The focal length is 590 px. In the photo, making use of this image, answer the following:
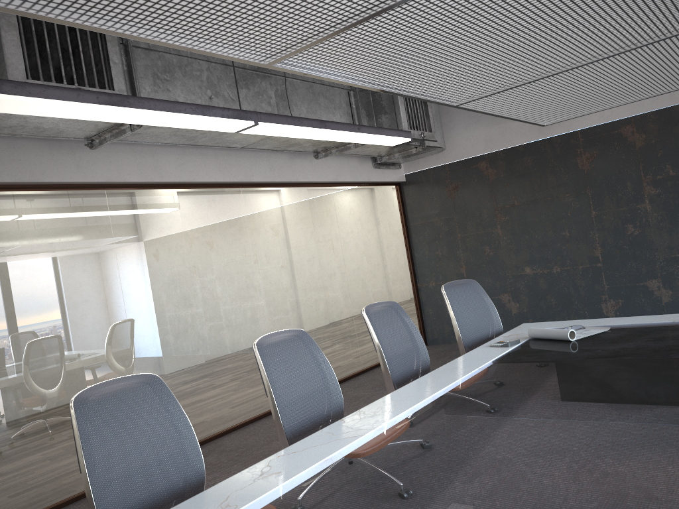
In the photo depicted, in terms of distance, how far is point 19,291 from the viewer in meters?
4.36

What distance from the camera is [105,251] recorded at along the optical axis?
493cm

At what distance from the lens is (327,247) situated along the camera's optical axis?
722 centimetres

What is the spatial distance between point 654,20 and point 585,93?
1.35m

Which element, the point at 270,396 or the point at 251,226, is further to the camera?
the point at 251,226

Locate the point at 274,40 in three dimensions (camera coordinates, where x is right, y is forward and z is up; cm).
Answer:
(-24, 213, 77)

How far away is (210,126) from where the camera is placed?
3723 millimetres

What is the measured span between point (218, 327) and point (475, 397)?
3.50m

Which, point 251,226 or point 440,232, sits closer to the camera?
point 251,226

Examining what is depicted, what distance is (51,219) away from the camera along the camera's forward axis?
461 centimetres

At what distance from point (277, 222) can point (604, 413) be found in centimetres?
478

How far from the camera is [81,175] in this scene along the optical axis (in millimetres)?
4724

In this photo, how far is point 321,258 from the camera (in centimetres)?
711

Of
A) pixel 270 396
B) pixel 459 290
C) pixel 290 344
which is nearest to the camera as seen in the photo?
pixel 270 396

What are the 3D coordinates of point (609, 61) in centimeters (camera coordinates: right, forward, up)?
(148, 323, 106)

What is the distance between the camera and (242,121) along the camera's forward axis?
148 inches

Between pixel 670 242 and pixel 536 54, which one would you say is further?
pixel 670 242

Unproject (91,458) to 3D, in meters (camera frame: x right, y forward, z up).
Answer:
(-0.89, 2.12, -0.73)

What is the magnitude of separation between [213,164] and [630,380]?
4.34m

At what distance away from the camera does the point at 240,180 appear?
6.07 meters

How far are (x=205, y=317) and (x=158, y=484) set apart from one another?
3437 mm

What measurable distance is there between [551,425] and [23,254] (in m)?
3.91

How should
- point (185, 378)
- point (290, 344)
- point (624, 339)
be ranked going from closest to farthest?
point (290, 344) → point (624, 339) → point (185, 378)
